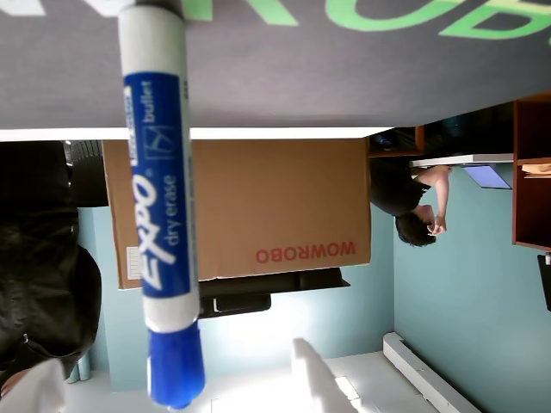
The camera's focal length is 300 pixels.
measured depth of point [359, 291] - 300.7 centimeters
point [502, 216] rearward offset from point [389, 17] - 174.4 centimeters
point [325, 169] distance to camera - 47.4 centimeters
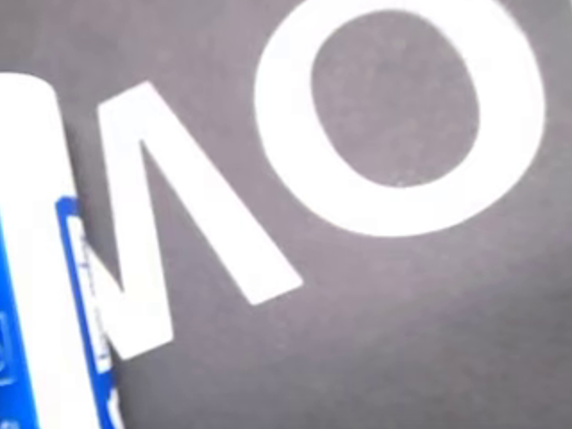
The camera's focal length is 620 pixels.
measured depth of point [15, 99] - 7.8 centimeters
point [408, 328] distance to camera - 9.0 centimeters
